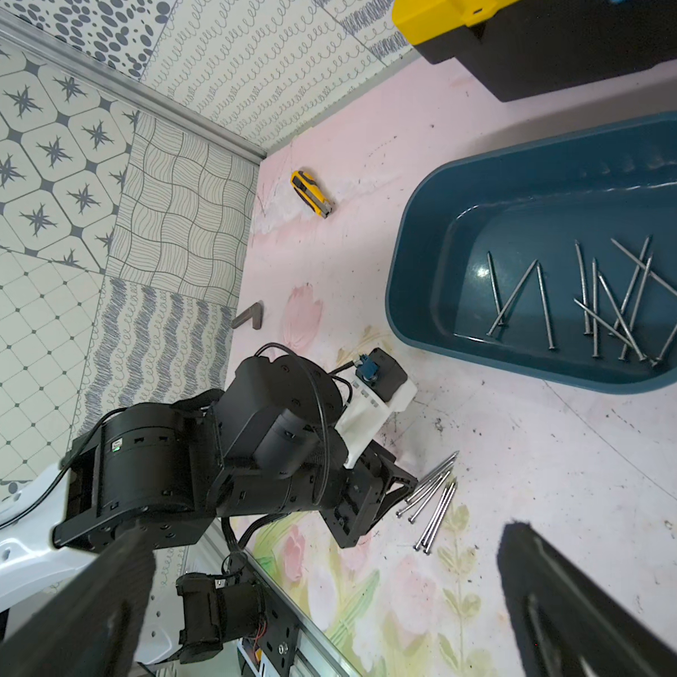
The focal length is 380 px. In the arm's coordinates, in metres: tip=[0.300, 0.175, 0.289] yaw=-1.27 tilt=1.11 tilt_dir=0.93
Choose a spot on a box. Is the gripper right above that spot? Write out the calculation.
Box: pixel (424, 246)
Spot straight below the gripper: (631, 508)
Offset right in the picture ≈ -0.117 m
Offset up in the picture ≈ 0.233 m
Picture right, in the arm's axes = (cos(yaw), sin(yaw)) = (cos(-1.27), sin(-1.27)) = (0.296, -0.955)
Picture up, in the arm's axes = (-sin(yaw), cos(yaw)) = (0.955, 0.296)
Move = offset right × picture right + offset up × picture up = -0.117 × (0.296, -0.955) + 0.233 × (0.955, 0.296) = (0.188, 0.181) m
New position = tip + move = (0.300, 0.175) + (0.188, 0.181) = (0.488, 0.356) m
Length of the move = √(0.188² + 0.181²) = 0.261 m
Lined up (within 0.02 m)? 0.261 ≥ 0.02, so no
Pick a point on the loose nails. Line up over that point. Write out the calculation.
Loose nails: pixel (430, 504)
Spot straight below the gripper: (631, 508)
Offset right in the picture ≈ -0.168 m
Offset up in the picture ≈ -0.005 m
Picture right, in the arm's axes = (cos(yaw), sin(yaw)) = (cos(-1.27), sin(-1.27)) = (0.296, -0.955)
Picture up, in the arm's axes = (-sin(yaw), cos(yaw)) = (0.955, 0.296)
Move = offset right × picture right + offset up × picture up = -0.168 × (0.296, -0.955) + (-0.005) × (0.955, 0.296) = (-0.055, 0.159) m
New position = tip + move = (0.300, 0.175) + (-0.055, 0.159) = (0.245, 0.334) m
Length of the move = √((-0.055)² + 0.159²) = 0.168 m
Already lined up (within 0.02 m)? 0.168 ≥ 0.02, so no
